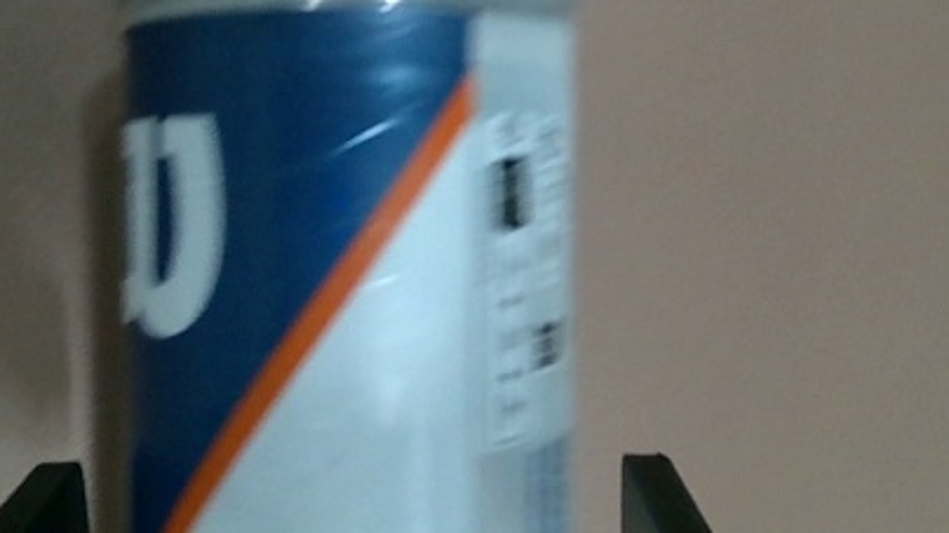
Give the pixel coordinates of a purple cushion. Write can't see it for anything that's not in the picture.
can't see it
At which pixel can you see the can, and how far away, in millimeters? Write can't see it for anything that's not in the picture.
(344, 334), 132mm
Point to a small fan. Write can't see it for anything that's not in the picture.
can't see it
